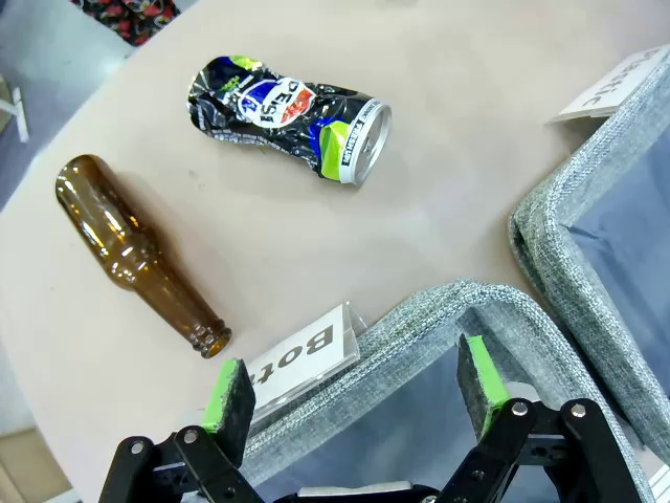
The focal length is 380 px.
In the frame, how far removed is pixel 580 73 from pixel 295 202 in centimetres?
25.1

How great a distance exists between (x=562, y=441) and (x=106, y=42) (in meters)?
2.05

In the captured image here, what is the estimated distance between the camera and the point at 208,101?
0.23 metres

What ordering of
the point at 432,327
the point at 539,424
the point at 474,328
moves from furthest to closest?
1. the point at 474,328
2. the point at 432,327
3. the point at 539,424

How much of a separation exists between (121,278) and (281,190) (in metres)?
0.13

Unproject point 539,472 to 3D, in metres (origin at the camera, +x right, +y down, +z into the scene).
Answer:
(0.145, 0.153, 0.212)

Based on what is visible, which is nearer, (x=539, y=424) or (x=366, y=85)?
(x=539, y=424)

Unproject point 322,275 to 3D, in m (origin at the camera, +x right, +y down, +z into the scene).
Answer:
(-0.008, 0.012, 0.253)

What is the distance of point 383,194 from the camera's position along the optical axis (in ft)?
0.82

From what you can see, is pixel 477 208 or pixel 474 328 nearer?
pixel 474 328

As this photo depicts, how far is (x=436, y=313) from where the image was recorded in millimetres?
170

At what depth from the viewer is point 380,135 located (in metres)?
0.24

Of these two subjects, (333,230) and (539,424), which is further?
(333,230)

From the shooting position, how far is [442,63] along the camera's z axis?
0.25 m

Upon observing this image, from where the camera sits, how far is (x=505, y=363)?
21.3 cm

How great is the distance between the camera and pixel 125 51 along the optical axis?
134.9 cm

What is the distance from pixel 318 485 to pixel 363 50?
0.33 metres

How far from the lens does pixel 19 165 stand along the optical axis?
1.44 metres

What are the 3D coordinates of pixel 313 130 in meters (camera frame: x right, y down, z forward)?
(-0.013, -0.075, 0.216)

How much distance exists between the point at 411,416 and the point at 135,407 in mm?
219

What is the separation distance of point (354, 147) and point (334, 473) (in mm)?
213

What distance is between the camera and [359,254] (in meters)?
0.25

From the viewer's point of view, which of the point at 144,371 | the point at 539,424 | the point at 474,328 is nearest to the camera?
the point at 539,424
